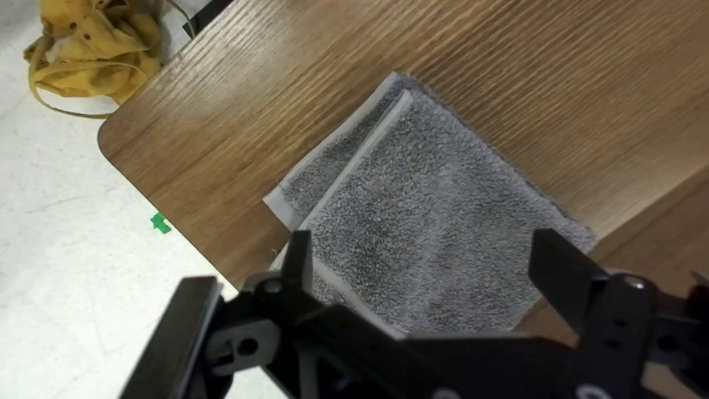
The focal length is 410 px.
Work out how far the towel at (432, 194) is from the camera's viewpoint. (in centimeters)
about 24.0cm
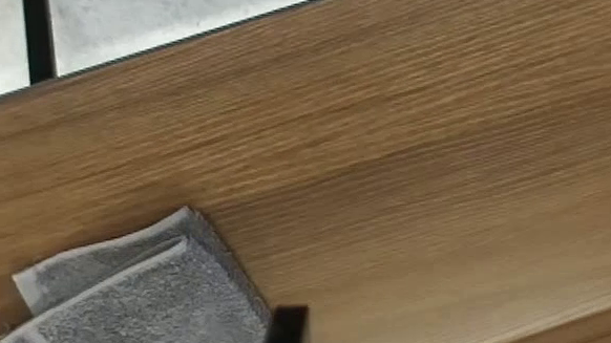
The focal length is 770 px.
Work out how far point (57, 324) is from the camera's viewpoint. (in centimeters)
about 49.7cm
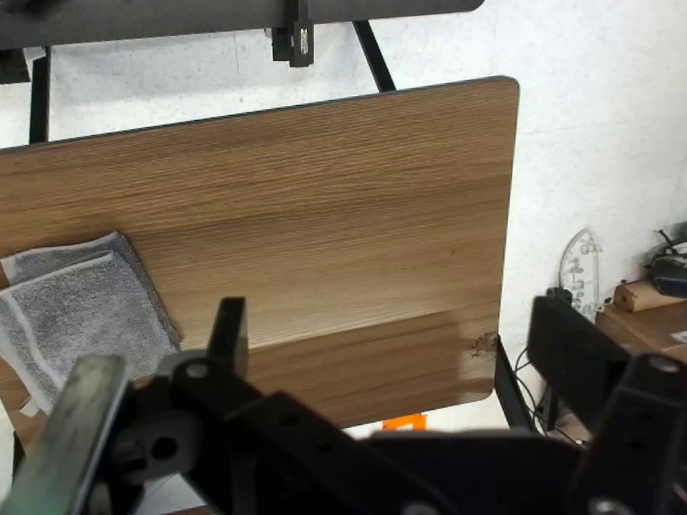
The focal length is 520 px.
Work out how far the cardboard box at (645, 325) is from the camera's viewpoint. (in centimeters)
about 141.8cm
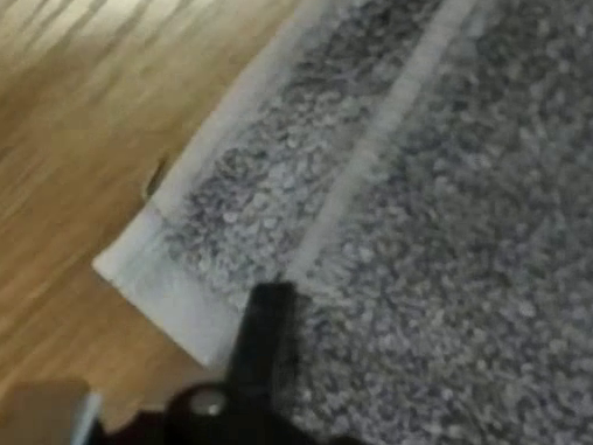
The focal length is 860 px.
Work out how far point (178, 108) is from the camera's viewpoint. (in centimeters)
about 15.5cm
